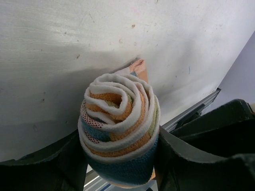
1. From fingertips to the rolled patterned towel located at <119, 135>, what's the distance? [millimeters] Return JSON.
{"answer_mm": 62}
